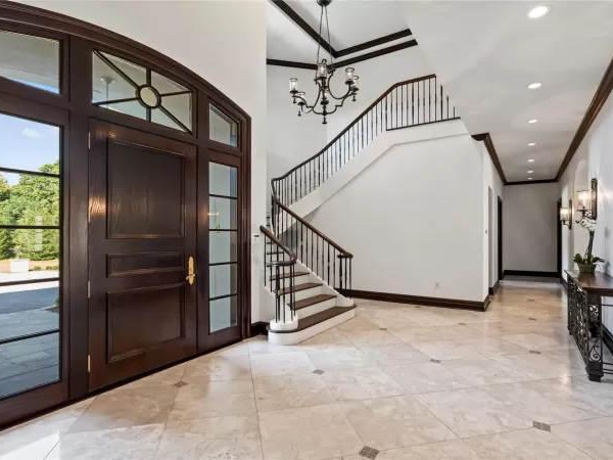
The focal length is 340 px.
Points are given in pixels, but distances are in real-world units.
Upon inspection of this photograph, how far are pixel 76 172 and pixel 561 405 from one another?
4.21m

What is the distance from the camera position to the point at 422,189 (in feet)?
20.8

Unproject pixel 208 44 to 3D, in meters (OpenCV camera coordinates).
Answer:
(-1.09, -2.08, 3.85)

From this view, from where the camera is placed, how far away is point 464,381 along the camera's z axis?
3058 mm

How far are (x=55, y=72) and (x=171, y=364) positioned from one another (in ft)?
9.00

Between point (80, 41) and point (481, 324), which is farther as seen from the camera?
point (481, 324)

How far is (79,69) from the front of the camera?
2765 mm

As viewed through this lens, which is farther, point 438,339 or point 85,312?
point 438,339

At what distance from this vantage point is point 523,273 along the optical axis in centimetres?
1064

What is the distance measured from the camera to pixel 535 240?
34.1 feet

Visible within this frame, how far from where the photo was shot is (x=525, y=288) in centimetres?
825

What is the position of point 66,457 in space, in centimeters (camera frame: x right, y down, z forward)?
(-143, 136, 207)

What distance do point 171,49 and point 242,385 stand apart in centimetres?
330

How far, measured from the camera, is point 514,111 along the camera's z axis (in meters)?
4.59

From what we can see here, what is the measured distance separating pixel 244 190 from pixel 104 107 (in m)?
1.77

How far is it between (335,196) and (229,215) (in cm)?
355

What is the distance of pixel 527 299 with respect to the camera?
275 inches

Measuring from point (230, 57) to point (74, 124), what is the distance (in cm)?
210

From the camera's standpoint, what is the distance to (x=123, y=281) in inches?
120

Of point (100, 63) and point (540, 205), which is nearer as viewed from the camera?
point (100, 63)

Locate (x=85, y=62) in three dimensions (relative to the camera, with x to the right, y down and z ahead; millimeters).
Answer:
(-1789, -1354, 2800)

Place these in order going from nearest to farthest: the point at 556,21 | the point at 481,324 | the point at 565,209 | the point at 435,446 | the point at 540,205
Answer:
1. the point at 435,446
2. the point at 556,21
3. the point at 481,324
4. the point at 565,209
5. the point at 540,205

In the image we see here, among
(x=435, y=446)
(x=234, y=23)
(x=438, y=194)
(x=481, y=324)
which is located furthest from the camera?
(x=438, y=194)
